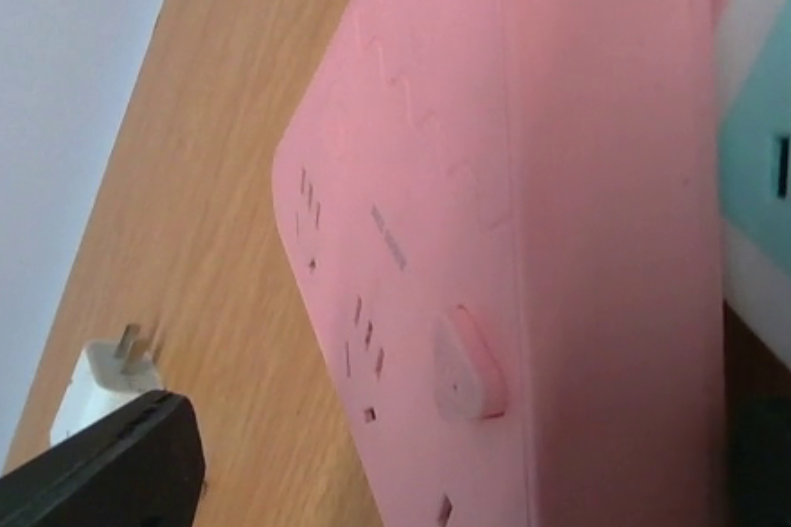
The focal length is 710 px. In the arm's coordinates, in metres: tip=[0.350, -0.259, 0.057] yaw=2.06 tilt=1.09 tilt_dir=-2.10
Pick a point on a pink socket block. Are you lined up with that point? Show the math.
Pink socket block: pixel (495, 164)
Going straight down, the gripper lands at: (468, 436)
Gap right in the picture: about 0.019 m
Gap up in the picture: about 0.029 m
Picture right, in the arm's axes = (cos(yaw), sin(yaw)) = (cos(2.06), sin(2.06)) = (-0.470, 0.883)
Picture up, in the arm's axes = (-sin(yaw), cos(yaw)) = (-0.883, -0.470)
Move = gap right * picture right + gap up * picture up = 0.019 * (-0.470, 0.883) + 0.029 * (-0.883, -0.470) = (-0.035, 0.003) m
Goal = tip + move = (0.350, -0.259) + (-0.035, 0.003) = (0.315, -0.256) m
Distance to move = sqrt((-0.035)^2 + 0.003^2) = 0.035 m
Lined up (within 0.02 m)? 0.035 >= 0.02, so no
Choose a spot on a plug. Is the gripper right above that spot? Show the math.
Plug: pixel (115, 373)
Going straight down, the gripper lands at: (468, 436)
Gap right in the picture: about -0.232 m
Gap up in the picture: about 0.033 m
Picture right, in the arm's axes = (cos(yaw), sin(yaw)) = (cos(2.06), sin(2.06)) = (-0.470, 0.883)
Picture up, in the arm's axes = (-sin(yaw), cos(yaw)) = (-0.883, -0.470)
Move = gap right * picture right + gap up * picture up = -0.232 * (-0.470, 0.883) + 0.033 * (-0.883, -0.470) = (0.080, -0.220) m
Goal = tip + move = (0.350, -0.259) + (0.080, -0.220) = (0.430, -0.479) m
Distance to move = sqrt(0.080^2 + (-0.220)^2) = 0.234 m
Lined up (within 0.02 m)? 0.234 >= 0.02, so no
